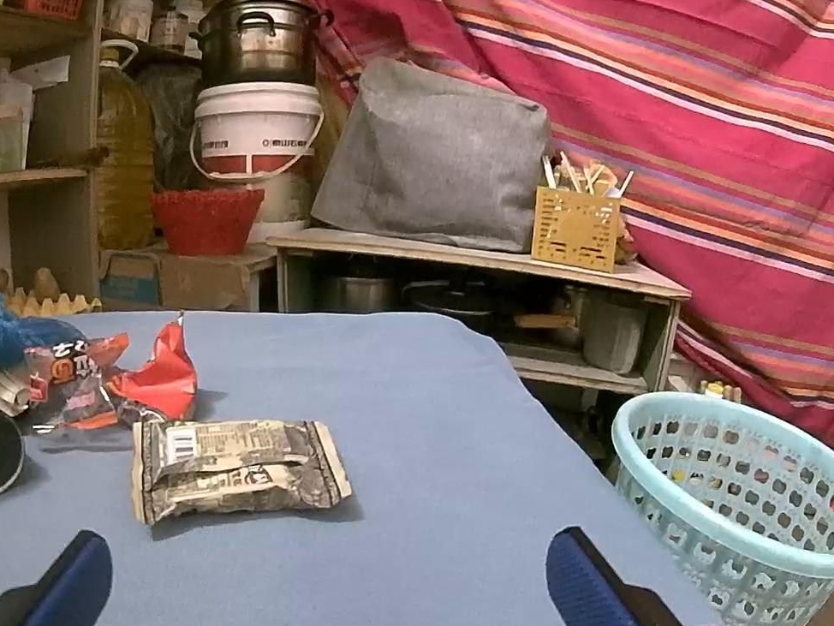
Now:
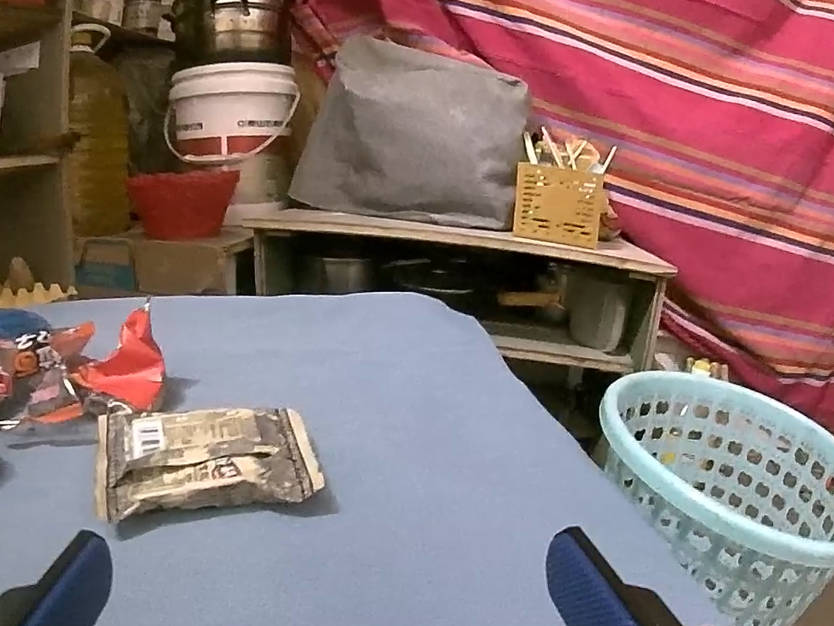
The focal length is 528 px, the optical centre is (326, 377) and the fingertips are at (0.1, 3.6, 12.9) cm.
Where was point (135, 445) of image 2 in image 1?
[169, 452]
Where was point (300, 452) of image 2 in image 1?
[328, 462]
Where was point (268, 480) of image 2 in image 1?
[298, 487]
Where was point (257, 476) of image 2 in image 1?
[288, 483]
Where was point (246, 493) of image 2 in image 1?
[277, 499]
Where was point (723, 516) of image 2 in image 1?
[728, 529]
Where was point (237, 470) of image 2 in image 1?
[269, 477]
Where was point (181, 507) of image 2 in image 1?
[214, 510]
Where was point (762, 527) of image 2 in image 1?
[766, 540]
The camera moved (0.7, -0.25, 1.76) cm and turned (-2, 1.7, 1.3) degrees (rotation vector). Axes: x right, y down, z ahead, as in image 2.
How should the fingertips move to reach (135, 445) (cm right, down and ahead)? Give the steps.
In image 1: (169, 452)
Lens distortion: too large to triangulate
Estimated depth ~ 29.4 cm
Right of the camera ~ -11.2 cm
Down from the camera ~ 4.0 cm
Offset = (right, down, depth) - fingertips = (-11.2, 4.0, 29.4) - (0.1, 3.6, 12.9) = (-11.3, 0.4, 16.5) cm
Would the fingertips close on that exact spot? no
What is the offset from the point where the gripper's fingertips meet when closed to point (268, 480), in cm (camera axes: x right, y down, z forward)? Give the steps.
In image 1: (298, 487)
Lens distortion: small
Without the rotation = (298, 487) rotated by (2, -1.7, -1.3) degrees = (285, 469)
Parallax in x = 285 - 268 = 17 px
Pixels from centre = 285 - 326 = -41 px
Depth = (focal length * move right - pixels from centre * move ahead) / parallax = (528 * 0.7 - (-41) * 1.76) / 17 = (369.6 - (-72.16)) / 17 = 441.76 / 17 = 26.0 cm
Right of the camera = (x - centre x) * depth / focal length = (268 - 326) * 26.0 / 528 = -2.9 cm
Down from the camera = (y - centre y) * depth / focal length = (480 - 377) * 26.0 / 528 = 5.1 cm
Offset = (right, down, depth) - fingertips = (-2.9, 5.1, 26.0) - (0.1, 3.6, 12.9) = (-3.0, 1.5, 13.1) cm
Would the fingertips close on that exact spot? no
